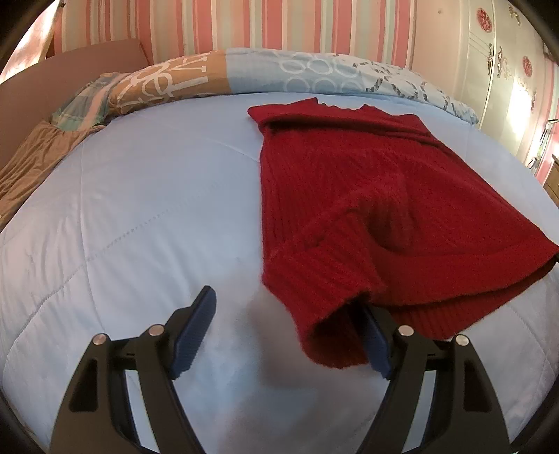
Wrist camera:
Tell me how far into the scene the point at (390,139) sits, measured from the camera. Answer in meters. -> 0.341 meters
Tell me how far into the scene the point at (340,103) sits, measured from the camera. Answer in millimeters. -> 550 millimeters
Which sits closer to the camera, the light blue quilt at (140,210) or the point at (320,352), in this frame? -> The point at (320,352)
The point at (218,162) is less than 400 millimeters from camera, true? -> Yes
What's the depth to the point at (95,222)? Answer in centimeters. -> 19.0 centimeters
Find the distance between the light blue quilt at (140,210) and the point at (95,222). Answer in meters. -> 0.070 meters
